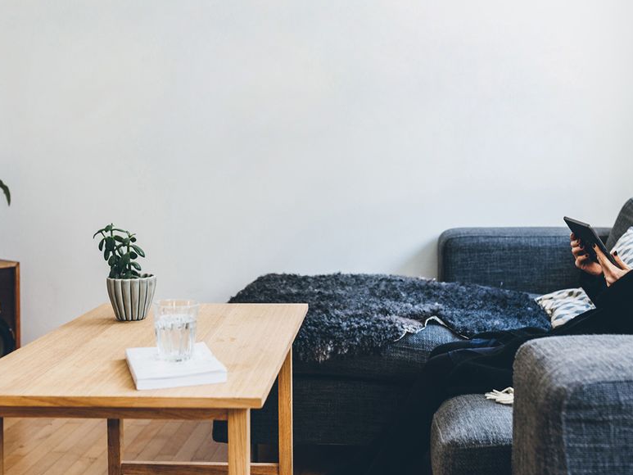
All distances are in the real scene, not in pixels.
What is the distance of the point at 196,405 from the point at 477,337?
1115 millimetres

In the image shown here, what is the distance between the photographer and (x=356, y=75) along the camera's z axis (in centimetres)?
333

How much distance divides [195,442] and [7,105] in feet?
5.88

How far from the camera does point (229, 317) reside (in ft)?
6.08

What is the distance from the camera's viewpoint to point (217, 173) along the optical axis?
11.2 feet

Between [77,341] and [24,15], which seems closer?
[77,341]

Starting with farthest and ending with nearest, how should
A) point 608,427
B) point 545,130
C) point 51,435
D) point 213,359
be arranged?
point 545,130
point 51,435
point 213,359
point 608,427

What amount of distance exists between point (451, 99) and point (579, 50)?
22.2 inches

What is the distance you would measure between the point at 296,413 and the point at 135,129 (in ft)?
5.43

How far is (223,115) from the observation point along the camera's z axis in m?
3.39

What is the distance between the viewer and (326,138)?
3.36m

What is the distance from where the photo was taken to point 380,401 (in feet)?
7.44

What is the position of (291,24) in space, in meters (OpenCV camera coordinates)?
(-0.11, -0.90, 3.34)

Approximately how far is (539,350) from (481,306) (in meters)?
1.39

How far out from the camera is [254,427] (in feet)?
7.62

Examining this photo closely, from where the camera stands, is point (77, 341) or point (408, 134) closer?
point (77, 341)

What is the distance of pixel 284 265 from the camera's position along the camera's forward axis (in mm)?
3430

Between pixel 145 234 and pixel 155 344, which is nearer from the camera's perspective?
pixel 155 344

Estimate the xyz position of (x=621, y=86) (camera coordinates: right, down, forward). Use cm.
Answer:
(128, -63, 325)

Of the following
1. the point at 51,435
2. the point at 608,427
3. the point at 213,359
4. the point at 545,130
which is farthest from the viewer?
the point at 545,130

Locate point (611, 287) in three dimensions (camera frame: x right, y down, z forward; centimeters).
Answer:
(63, 11, 167)

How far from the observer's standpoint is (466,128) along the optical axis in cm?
331

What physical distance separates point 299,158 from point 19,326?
4.56ft
